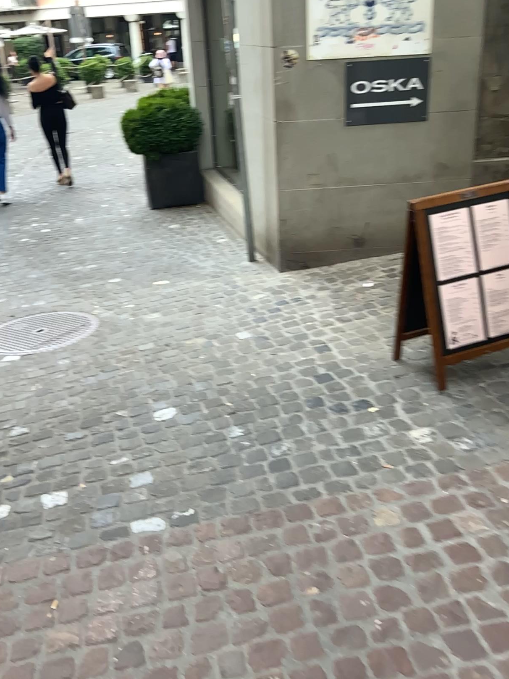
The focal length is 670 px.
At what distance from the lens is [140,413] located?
3.12 meters

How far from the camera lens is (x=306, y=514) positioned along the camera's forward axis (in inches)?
92.5

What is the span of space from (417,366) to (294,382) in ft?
1.97

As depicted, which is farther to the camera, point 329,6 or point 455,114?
point 455,114

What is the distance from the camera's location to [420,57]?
434 centimetres

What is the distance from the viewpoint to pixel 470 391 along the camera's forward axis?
299 cm

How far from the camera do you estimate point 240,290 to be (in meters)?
4.59

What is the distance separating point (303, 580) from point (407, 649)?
0.38m

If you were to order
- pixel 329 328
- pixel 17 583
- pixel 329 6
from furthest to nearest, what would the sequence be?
1. pixel 329 6
2. pixel 329 328
3. pixel 17 583

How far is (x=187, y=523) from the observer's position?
7.77 feet

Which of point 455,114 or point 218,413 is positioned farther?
point 455,114

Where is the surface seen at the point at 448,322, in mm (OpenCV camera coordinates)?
(867, -77, 2988)

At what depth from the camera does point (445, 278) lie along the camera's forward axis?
2.94 m

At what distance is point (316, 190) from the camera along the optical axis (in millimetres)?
4706

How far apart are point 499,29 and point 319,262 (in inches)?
75.5

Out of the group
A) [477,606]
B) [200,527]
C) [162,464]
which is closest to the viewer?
[477,606]

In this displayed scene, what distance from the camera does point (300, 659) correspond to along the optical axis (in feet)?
5.87

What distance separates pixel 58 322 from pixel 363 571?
2957 mm

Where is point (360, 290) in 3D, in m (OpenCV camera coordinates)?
(0.69, -0.32, 4.34)

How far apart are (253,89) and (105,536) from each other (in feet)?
11.2

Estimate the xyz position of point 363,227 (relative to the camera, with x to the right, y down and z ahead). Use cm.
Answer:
(79, -81, 485)

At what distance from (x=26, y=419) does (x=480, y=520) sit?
2.05 metres

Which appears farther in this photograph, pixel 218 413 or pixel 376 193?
pixel 376 193
